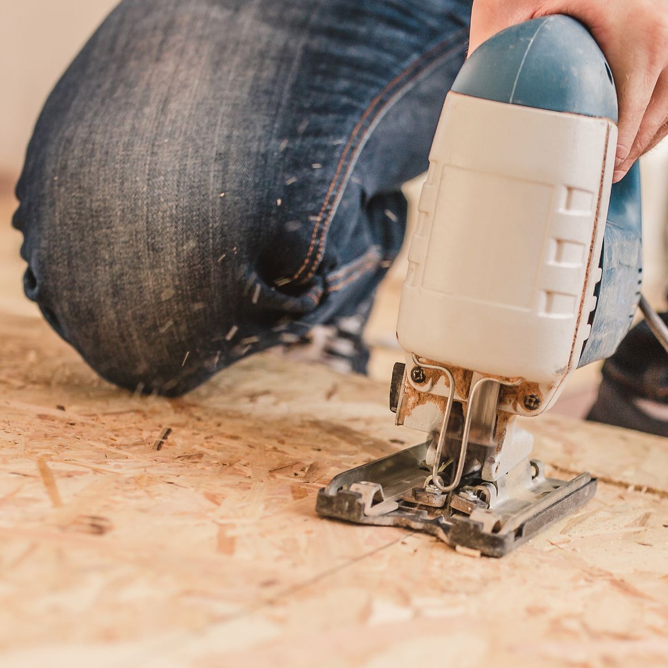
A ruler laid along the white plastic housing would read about 3.7 inches.
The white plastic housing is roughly 2.5 inches across.
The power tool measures 3.1 inches across.
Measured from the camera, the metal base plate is 20.8 inches away.
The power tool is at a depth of 19.1 inches.
